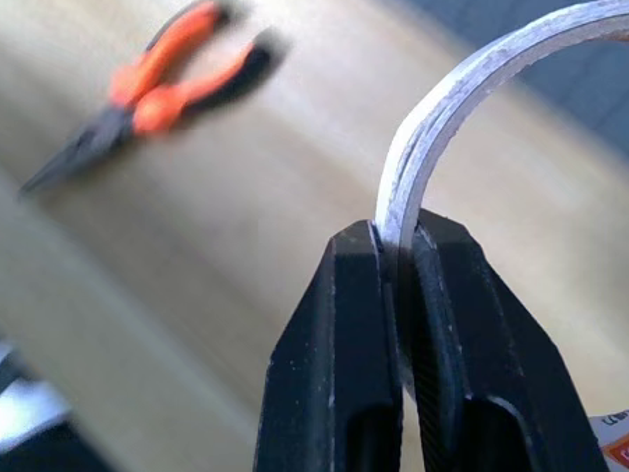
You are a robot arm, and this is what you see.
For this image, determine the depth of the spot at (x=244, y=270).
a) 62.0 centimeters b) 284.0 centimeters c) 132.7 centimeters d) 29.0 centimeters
d
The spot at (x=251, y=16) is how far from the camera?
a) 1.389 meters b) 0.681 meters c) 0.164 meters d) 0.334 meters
d
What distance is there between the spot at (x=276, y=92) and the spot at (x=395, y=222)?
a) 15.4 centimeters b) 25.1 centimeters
b
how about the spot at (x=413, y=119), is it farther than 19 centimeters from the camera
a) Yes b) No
b
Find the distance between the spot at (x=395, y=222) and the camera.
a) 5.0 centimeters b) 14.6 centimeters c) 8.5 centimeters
c
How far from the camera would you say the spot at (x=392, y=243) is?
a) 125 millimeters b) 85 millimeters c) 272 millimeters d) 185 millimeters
b
